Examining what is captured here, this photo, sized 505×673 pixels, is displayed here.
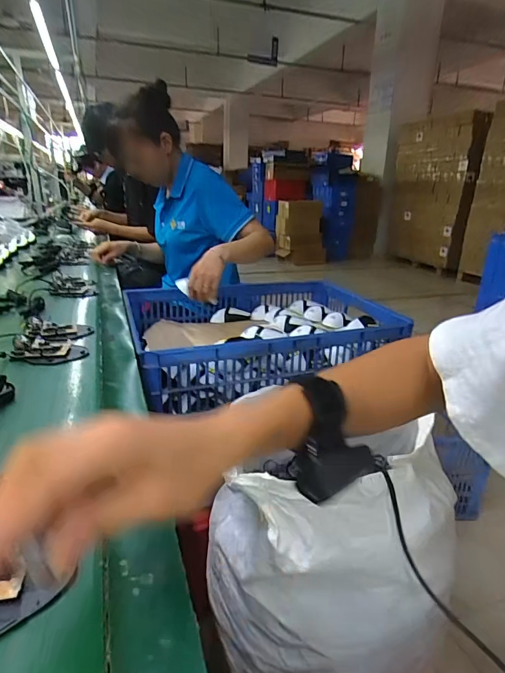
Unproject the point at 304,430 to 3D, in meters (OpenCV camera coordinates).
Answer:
(0.040, 0.072, 0.312)

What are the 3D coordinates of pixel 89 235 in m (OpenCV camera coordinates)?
(-0.854, -0.526, 2.126)

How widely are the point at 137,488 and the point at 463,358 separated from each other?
0.262 metres

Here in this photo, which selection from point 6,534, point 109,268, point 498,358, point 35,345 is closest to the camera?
point 6,534

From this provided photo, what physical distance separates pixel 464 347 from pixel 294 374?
578mm

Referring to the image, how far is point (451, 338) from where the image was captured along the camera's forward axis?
0.344 metres

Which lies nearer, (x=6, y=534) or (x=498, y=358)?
(x=6, y=534)

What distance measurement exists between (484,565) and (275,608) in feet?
3.404

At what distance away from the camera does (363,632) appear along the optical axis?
0.442m

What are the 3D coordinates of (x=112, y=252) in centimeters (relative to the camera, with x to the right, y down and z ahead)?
(-43.8, -26.2, 127.1)

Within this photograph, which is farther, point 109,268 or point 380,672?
point 109,268

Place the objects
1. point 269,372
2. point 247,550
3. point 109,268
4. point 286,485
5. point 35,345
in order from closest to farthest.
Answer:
point 286,485, point 247,550, point 35,345, point 269,372, point 109,268

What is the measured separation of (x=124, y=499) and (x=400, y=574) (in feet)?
1.092

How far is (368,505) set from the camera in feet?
1.262

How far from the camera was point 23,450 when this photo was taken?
0.757 feet

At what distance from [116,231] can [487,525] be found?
5.941 ft

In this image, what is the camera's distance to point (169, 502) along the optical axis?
240 millimetres

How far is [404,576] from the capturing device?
0.425 meters

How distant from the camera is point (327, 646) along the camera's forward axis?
0.438 metres

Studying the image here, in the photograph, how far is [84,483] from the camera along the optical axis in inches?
9.02

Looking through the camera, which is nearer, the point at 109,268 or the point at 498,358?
the point at 498,358

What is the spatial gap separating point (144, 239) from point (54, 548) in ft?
5.812

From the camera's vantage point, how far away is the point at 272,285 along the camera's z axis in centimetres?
128.2
